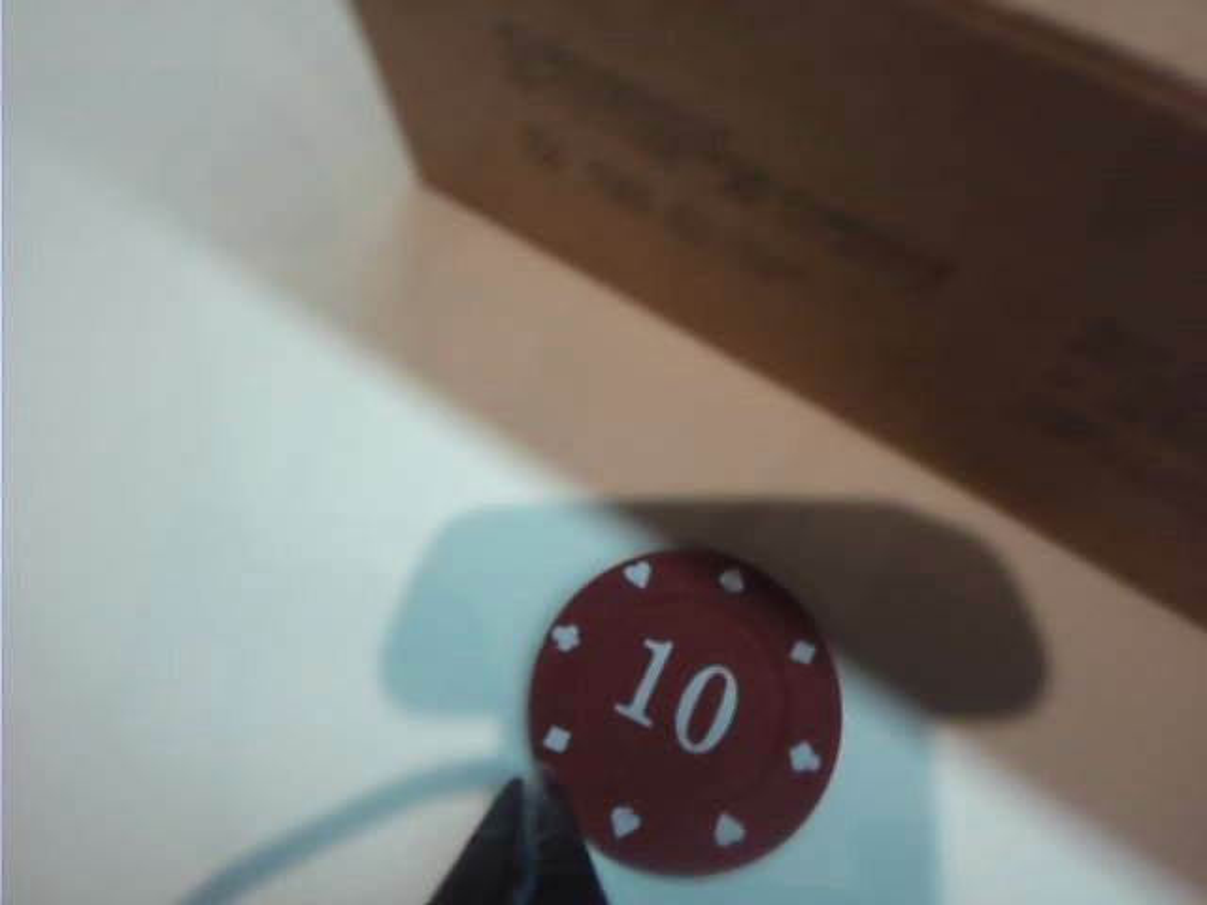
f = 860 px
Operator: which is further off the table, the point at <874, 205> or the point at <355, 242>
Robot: the point at <874, 205>
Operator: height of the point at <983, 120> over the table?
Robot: 5.3 centimetres
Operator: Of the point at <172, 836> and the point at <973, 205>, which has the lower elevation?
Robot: the point at <172, 836>
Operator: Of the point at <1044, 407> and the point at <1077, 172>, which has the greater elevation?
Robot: the point at <1077, 172>
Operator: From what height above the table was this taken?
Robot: 11.1 centimetres
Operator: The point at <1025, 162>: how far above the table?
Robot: 5.1 centimetres
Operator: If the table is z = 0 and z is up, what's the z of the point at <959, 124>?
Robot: 5.1 centimetres
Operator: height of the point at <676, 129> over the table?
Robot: 3.4 centimetres
